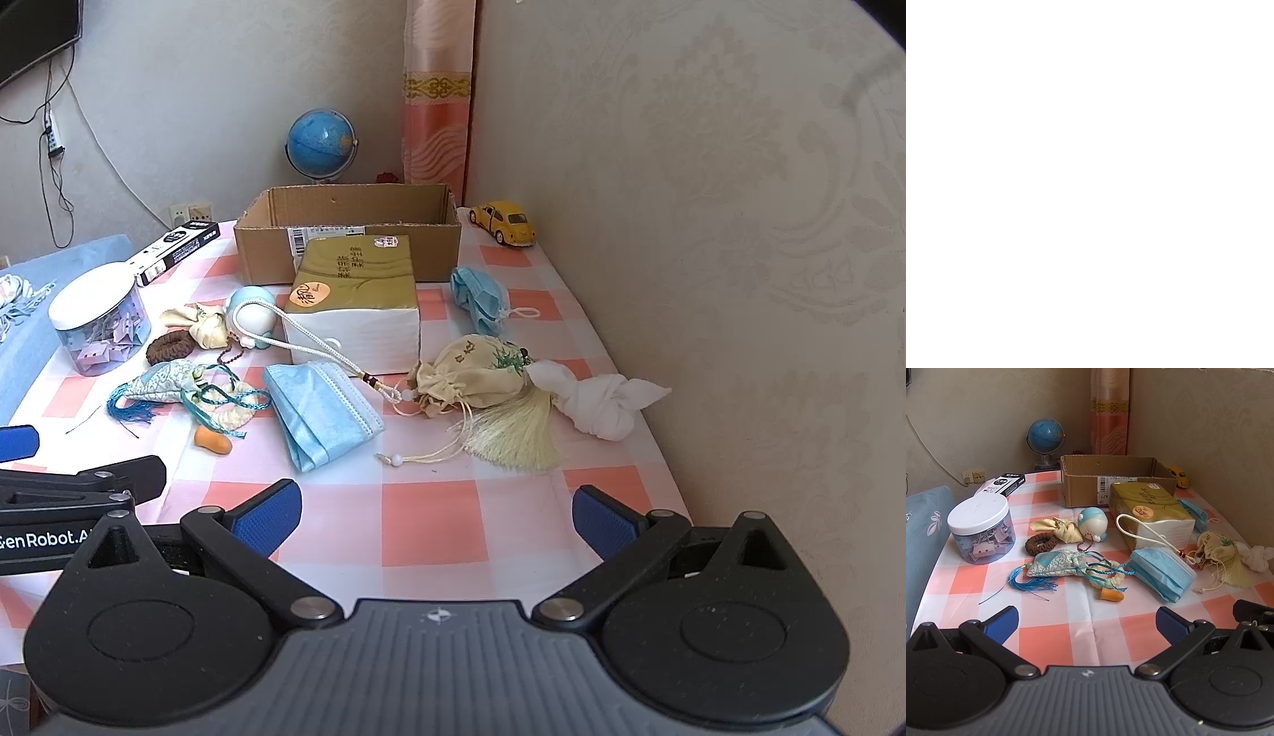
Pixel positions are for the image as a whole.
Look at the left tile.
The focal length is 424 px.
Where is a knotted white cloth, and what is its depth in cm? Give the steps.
Position in the image: (600, 403)
Edge pixels: (585, 433), (599, 374)
Apparent size = sqrt((599 - 585)^2 + (433 - 374)^2) = 61 px
True size ≈ 4.0 cm
Distance from the camera = focal length * true size / apparent size = 424 * 4.0 / 61 = 27.8 cm
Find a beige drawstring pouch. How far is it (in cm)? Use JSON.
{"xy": [475, 380], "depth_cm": 27.1}
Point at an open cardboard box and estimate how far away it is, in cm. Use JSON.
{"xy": [432, 253], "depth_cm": 39.8}
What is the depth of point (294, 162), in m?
1.05
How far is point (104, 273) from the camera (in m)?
0.31
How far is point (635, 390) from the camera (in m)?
0.26
